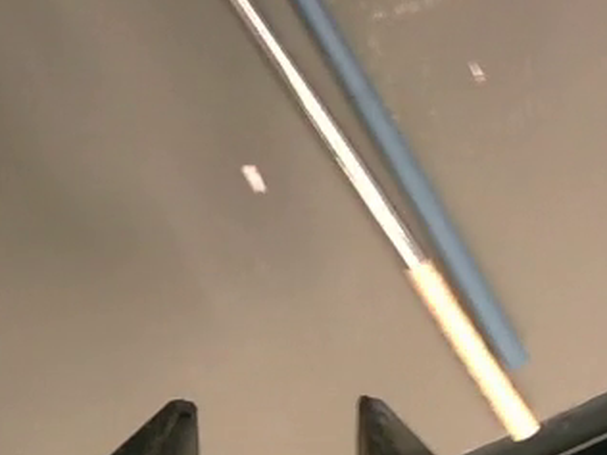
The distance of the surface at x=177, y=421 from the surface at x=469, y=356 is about 5.0 in.
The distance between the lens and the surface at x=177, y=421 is 4.9 in.
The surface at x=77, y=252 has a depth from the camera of 7.1 in.
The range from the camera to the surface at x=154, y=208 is 7.2 in.
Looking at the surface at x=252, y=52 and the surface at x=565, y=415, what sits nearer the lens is the surface at x=252, y=52.
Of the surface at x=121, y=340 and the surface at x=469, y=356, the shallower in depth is the surface at x=121, y=340.
